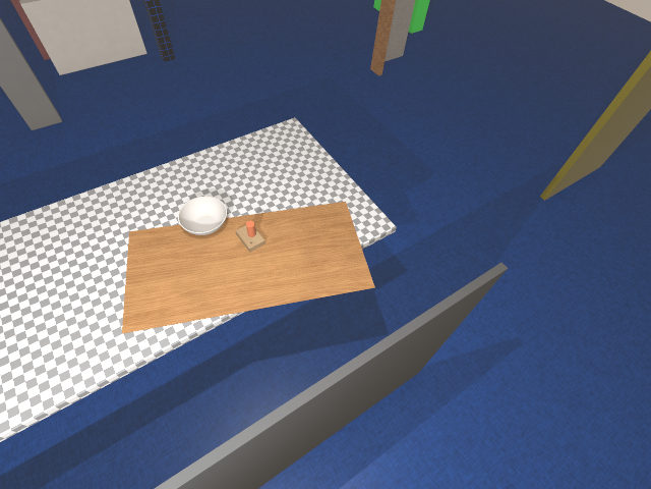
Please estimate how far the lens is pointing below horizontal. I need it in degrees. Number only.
55

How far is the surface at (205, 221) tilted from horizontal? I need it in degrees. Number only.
0

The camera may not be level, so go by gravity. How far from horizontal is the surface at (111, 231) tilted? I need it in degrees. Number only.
0

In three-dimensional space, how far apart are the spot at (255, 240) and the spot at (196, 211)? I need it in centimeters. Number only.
22.4

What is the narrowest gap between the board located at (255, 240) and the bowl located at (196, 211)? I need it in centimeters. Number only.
4.1

